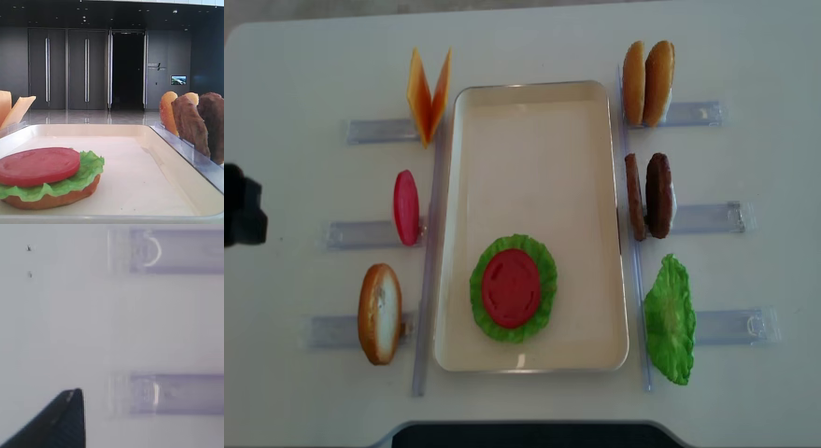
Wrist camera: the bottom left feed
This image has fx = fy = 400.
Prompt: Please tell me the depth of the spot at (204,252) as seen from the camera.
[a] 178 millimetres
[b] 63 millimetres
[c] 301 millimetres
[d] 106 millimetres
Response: c

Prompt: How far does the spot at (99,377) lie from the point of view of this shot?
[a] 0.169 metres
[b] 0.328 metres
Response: b

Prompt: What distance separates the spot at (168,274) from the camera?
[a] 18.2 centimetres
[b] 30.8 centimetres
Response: b

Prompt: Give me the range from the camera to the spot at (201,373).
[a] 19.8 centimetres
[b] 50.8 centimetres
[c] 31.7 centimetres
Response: c

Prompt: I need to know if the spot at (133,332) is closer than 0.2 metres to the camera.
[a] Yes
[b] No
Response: b

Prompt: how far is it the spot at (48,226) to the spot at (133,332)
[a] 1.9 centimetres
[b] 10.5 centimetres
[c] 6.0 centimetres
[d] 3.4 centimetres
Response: b

